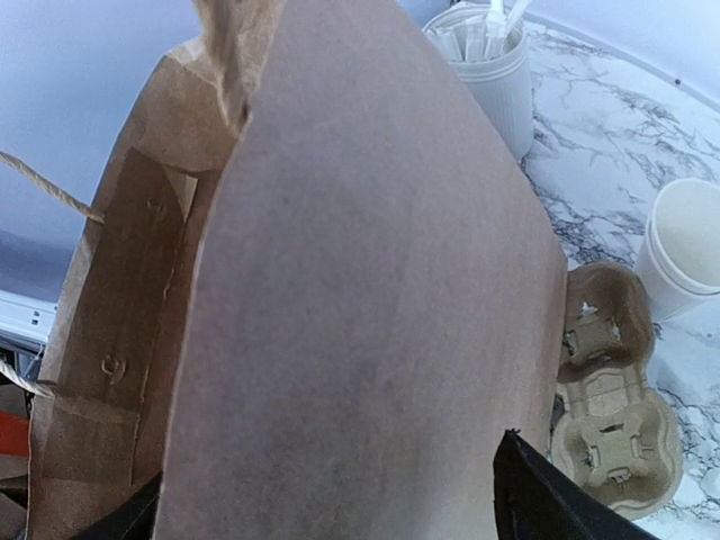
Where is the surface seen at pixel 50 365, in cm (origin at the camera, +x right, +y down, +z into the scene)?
(-11.2, 3.6, 11.1)

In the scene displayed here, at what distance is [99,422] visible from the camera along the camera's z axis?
4.78 inches

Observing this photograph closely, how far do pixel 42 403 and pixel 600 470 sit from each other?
0.356 meters

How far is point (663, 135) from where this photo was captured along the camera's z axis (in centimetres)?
34.4

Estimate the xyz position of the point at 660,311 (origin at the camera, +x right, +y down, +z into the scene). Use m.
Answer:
(0.252, 0.036, 0.245)

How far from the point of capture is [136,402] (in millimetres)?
136

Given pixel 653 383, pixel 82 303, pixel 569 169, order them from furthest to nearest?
pixel 569 169
pixel 653 383
pixel 82 303

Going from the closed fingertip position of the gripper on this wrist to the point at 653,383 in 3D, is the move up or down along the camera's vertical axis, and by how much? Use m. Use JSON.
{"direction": "down", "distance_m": 0.053}

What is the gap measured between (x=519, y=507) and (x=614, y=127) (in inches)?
18.34

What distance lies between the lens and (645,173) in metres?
0.339

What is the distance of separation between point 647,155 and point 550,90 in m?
0.155

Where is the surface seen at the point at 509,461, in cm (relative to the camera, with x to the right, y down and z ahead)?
(4.0, 4.9, 8.4)

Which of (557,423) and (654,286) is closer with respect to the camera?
(654,286)

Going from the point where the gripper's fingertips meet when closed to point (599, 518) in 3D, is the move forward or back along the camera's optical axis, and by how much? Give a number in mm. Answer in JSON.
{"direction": "back", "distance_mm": 42}

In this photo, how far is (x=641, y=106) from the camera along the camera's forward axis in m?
0.368

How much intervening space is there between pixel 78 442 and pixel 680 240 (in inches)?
14.16

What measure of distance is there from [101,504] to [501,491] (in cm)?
14.6

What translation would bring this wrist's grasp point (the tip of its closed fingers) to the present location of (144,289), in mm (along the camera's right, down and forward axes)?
(-87, -42, 52)

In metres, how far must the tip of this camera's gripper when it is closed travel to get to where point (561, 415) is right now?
0.263

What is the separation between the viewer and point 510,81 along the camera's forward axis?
1.016ft

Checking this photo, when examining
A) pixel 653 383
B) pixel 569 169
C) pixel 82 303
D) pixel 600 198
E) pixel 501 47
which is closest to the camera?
pixel 82 303

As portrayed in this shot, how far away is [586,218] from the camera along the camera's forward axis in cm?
35.2

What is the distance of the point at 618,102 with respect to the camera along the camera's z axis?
1.257 ft

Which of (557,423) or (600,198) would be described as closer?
(557,423)

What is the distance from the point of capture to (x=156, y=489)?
6.5 centimetres

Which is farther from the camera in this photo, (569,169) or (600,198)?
(569,169)

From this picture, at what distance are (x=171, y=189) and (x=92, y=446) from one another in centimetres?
11.3
